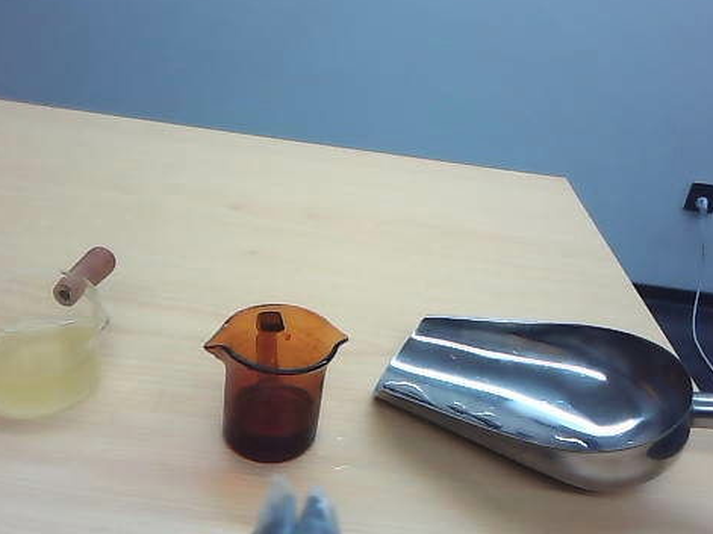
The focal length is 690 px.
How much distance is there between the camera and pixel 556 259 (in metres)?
0.600

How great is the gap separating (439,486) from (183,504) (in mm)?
125

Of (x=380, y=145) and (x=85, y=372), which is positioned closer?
(x=85, y=372)

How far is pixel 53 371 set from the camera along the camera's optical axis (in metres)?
0.359

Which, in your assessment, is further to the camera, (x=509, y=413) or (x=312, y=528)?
(x=509, y=413)

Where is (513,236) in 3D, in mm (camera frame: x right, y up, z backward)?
(145, 28, -630)

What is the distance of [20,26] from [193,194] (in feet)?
4.410

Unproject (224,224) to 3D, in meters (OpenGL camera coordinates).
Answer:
(-0.110, 0.035, -0.575)

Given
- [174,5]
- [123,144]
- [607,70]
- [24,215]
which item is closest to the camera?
[24,215]

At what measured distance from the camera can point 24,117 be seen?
726 millimetres

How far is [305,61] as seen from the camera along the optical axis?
5.639 feet

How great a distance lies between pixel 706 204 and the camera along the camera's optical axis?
1.957 m

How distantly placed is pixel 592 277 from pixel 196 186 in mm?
361

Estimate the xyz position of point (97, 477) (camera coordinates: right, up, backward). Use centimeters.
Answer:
(-12.2, -9.9, -33.1)

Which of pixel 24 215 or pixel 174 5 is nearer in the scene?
pixel 24 215

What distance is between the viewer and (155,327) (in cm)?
43.8

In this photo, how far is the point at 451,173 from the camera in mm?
751

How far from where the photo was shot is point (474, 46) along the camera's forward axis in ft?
5.638

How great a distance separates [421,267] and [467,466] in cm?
21.6

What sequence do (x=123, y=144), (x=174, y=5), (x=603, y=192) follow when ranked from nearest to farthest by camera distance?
(x=123, y=144) → (x=174, y=5) → (x=603, y=192)

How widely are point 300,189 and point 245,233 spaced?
11.1 cm

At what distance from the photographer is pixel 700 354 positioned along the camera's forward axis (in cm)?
198.7

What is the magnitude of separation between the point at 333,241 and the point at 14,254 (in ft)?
0.782
